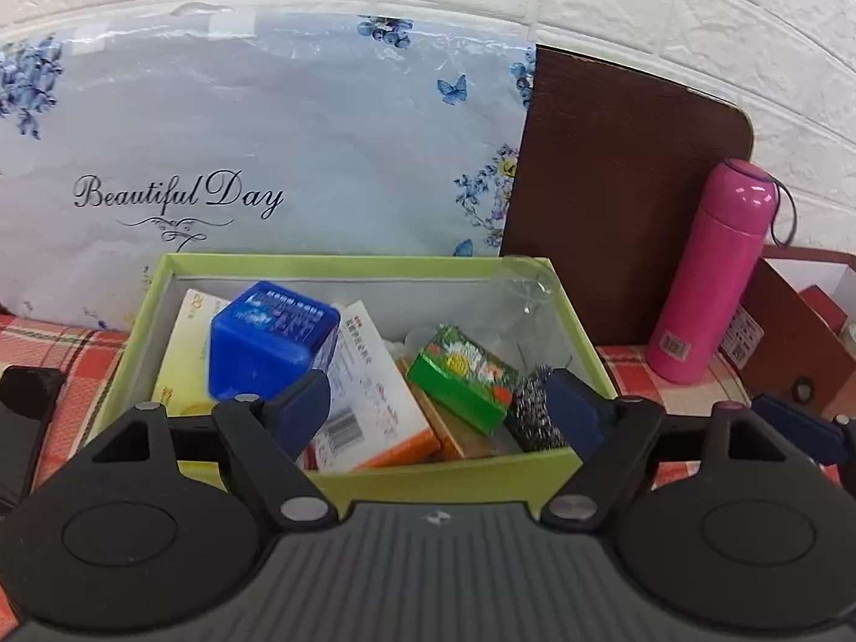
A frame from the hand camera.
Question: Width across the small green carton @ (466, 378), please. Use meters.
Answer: Just about 0.061m.

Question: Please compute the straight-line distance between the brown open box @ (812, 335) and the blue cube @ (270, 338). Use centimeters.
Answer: I'd say 40.5cm.

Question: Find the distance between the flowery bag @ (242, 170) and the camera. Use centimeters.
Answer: Roughly 27.2cm from the viewpoint.

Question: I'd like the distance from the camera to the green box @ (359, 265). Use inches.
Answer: It's 12.0in away.

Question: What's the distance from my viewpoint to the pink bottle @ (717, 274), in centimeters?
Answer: Depth: 30.9cm.

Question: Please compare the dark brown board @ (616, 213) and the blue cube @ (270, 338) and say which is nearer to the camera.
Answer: The blue cube is closest.

